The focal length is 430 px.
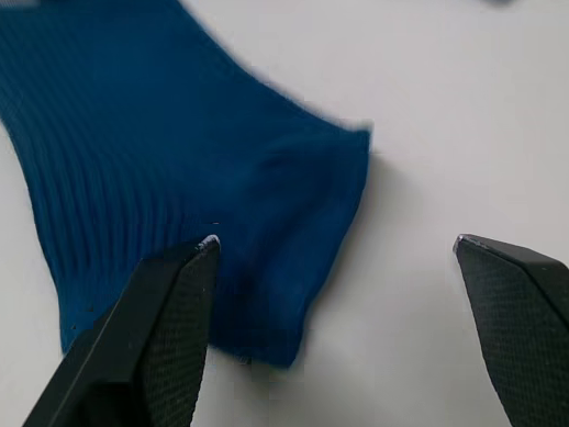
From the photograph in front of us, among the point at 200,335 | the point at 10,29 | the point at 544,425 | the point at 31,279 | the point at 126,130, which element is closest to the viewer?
the point at 544,425

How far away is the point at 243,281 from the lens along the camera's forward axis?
0.367 ft

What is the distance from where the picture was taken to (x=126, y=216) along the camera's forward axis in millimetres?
123

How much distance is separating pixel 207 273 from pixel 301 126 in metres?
0.054

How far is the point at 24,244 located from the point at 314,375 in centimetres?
8.7

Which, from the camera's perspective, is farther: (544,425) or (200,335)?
(200,335)

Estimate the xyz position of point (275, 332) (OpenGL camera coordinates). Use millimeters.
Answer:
(-2, -28, -103)

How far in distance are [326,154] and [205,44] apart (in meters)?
0.069

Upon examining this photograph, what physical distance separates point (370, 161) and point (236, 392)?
6.9 cm

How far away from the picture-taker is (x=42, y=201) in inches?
5.10

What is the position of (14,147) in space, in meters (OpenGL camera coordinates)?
(-0.088, 0.022, -0.143)

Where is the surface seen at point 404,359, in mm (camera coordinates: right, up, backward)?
(27, -33, -96)

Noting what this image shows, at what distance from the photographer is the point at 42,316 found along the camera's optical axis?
0.369ft

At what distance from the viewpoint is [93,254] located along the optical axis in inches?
4.73

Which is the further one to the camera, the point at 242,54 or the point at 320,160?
the point at 242,54

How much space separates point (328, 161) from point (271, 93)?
1.27 inches

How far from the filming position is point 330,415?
95 millimetres

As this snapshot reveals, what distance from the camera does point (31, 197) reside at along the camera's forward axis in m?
0.130

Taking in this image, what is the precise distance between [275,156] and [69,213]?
0.204ft

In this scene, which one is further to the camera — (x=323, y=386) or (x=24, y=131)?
(x=24, y=131)

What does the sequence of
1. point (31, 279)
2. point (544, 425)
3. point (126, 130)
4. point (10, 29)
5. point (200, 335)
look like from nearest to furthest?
point (544, 425) < point (200, 335) < point (31, 279) < point (126, 130) < point (10, 29)

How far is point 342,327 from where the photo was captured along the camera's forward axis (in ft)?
0.337

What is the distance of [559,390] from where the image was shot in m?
0.063
